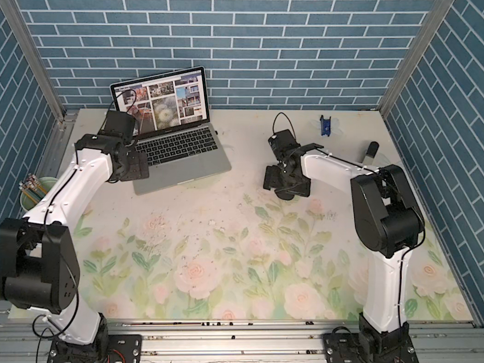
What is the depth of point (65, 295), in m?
0.47
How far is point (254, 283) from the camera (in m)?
0.85
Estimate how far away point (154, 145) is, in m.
1.12
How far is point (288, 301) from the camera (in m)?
0.82
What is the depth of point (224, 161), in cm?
109.1
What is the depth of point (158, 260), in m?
0.89
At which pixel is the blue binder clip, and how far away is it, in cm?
(326, 124), 117.4 cm
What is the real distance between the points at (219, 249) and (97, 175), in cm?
45.0
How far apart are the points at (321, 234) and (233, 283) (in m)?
0.28
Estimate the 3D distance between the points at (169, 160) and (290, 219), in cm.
41.1
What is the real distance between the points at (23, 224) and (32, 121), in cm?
72.7
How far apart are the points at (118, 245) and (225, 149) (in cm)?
44.3
